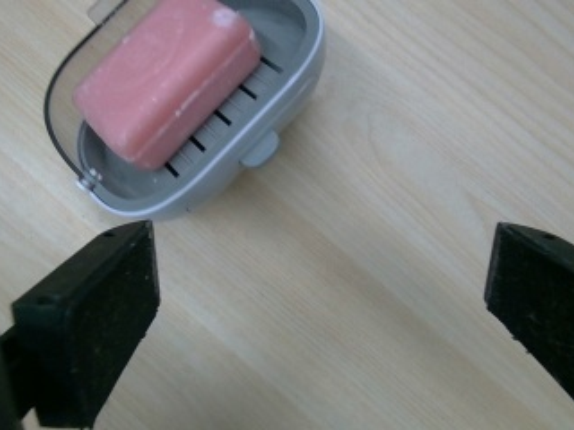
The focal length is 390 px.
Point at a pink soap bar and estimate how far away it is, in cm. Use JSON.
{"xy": [182, 60], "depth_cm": 15.9}
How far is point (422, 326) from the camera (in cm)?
21.3
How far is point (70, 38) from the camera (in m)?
0.221
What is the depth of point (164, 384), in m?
0.212
